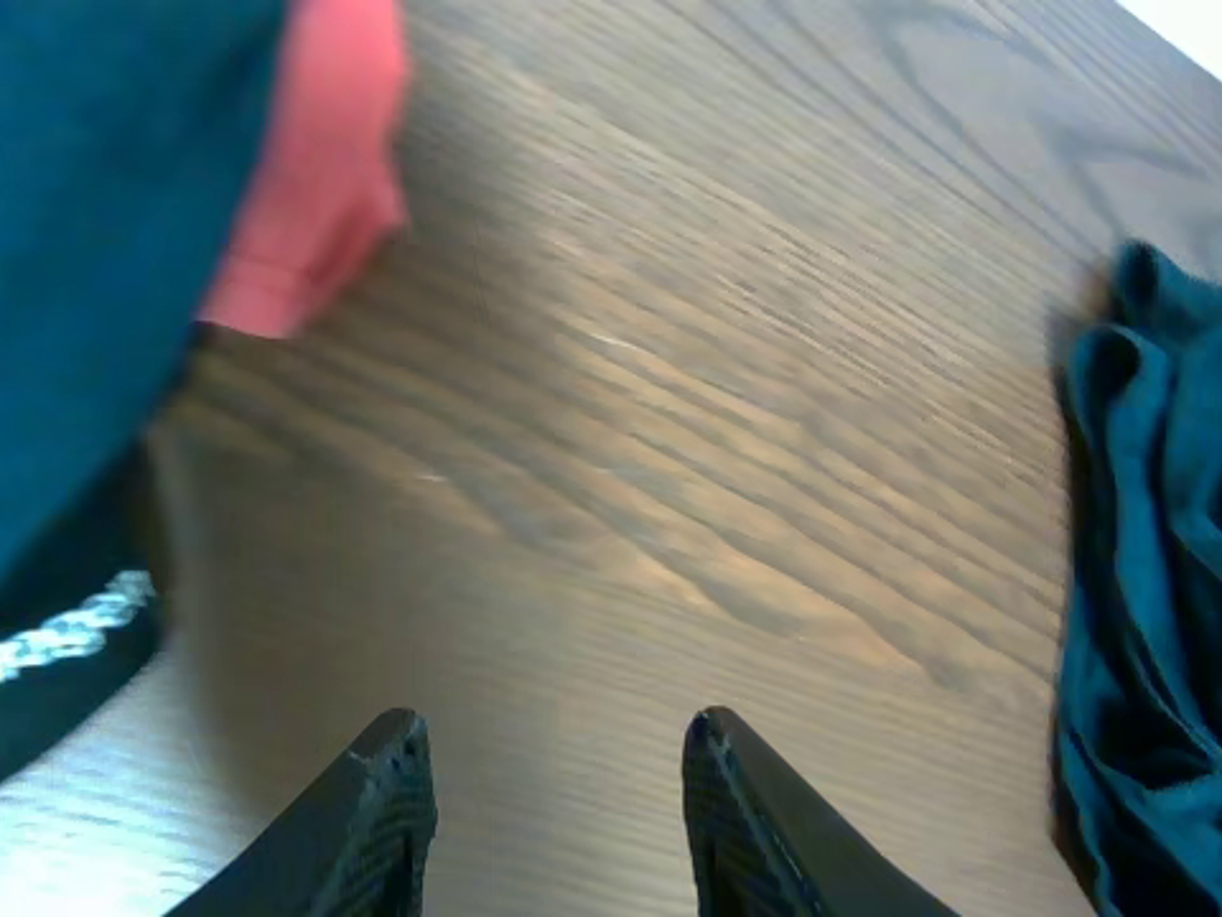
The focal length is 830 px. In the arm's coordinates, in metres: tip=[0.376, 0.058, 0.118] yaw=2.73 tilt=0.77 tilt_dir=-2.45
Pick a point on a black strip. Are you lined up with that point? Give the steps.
Black strip: at (44, 648)
Going straight down, the gripper lands at: (354, 690)
Offset right in the image ~ -0.065 m
Offset up in the image ~ 0.010 m
Image right, in the arm's axes = (cos(yaw), sin(yaw)) = (cos(2.73), sin(2.73)) = (-0.916, 0.400)
Image up, in the arm's axes = (-sin(yaw), cos(yaw)) = (-0.400, -0.916)
Move = offset right * image right + offset up * image up = -0.065 * (-0.916, 0.400) + 0.010 * (-0.400, -0.916) = (0.056, -0.035) m
New position = tip + move = (0.376, 0.058) + (0.056, -0.035) = (0.432, 0.023) m
Length of the move = sqrt(0.056**2 + (-0.035)**2) = 0.066 m
Lined up (within 0.02 m)? 0.066 >= 0.02, so no
